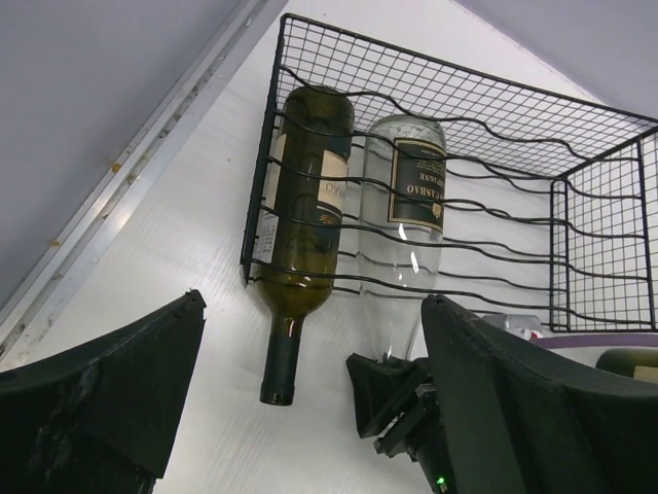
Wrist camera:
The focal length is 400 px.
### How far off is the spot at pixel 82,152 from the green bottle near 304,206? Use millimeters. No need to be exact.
215

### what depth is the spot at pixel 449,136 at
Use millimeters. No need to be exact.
493

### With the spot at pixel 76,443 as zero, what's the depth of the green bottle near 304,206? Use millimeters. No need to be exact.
278

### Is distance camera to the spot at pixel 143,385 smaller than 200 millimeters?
Yes.

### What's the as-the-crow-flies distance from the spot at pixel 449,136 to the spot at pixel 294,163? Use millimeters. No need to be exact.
229

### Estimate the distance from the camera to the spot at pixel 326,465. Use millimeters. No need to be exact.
393

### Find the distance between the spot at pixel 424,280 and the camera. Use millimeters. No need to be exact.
393

